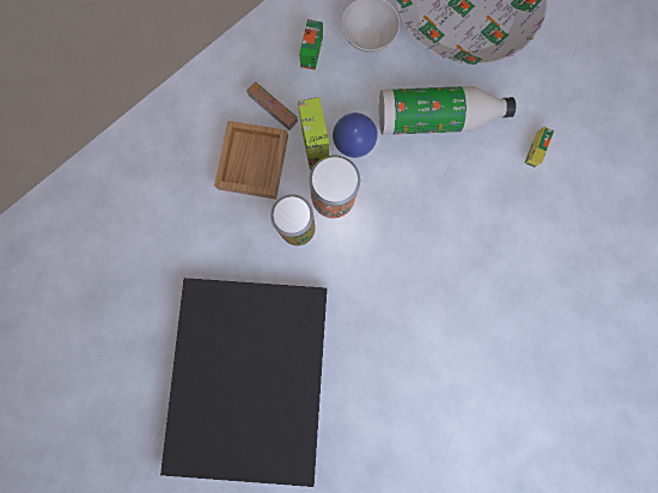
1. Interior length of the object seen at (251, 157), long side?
about 8.4 cm
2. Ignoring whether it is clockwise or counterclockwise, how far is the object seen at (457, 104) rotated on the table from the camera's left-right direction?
about 2 degrees
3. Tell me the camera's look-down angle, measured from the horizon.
about 85 degrees
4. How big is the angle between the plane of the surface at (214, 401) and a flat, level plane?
about 0 degrees
